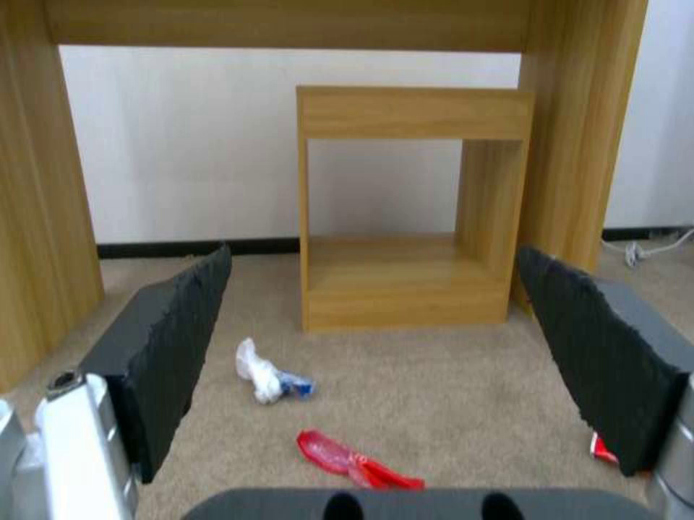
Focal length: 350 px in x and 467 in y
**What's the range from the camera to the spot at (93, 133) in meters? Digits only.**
1.23

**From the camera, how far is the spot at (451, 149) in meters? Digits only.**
1.36

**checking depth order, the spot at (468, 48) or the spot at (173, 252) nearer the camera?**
spot at (468, 48)

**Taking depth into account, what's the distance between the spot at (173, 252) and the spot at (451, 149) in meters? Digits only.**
1.12

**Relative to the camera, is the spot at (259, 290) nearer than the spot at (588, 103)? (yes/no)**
no

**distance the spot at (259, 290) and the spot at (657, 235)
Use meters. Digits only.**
1.74

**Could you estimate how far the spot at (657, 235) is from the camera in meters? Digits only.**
1.55

